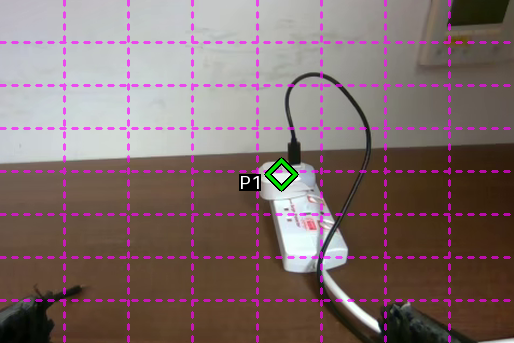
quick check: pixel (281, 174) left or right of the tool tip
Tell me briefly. Right for pixel (281, 174).
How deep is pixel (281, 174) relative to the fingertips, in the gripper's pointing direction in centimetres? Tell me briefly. Roughly 32.4 cm ahead of the tips.
